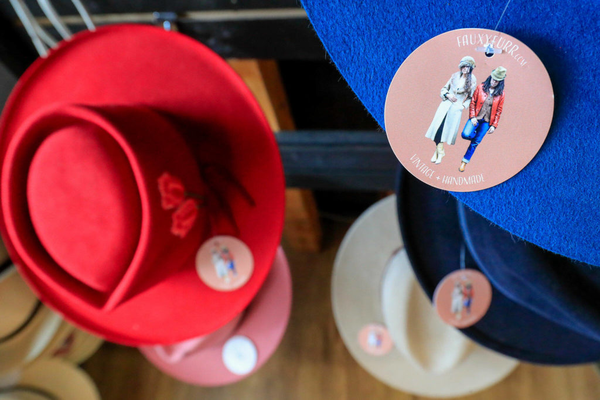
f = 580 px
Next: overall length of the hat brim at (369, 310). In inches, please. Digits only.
13.3
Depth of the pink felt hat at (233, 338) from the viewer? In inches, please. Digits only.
37.6
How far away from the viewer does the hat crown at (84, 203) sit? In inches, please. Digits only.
23.4
